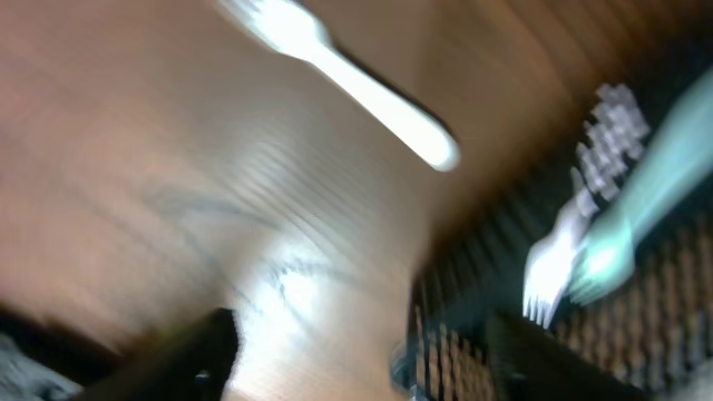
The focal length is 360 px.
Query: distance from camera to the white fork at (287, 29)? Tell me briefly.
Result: The camera is 21.5cm from the white fork at (287, 29).
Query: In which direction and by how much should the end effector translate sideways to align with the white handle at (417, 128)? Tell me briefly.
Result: 3.8cm to the right or so.
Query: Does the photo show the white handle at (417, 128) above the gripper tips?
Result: Yes.
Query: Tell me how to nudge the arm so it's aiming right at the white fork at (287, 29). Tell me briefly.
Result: Adjust 4.2cm to the left and 6.9cm up.
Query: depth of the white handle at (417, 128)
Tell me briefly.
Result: 23.2cm from the camera.
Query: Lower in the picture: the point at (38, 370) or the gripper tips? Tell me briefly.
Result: In the picture, the point at (38, 370) appears lower than the gripper tips.
